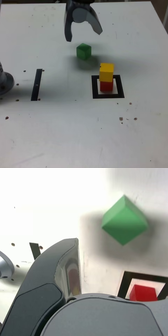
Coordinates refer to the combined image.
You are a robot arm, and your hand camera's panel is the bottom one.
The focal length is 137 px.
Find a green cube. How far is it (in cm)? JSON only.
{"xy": [125, 220], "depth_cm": 16.0}
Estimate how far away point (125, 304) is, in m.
0.056
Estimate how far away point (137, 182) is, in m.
0.168
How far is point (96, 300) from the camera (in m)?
0.060
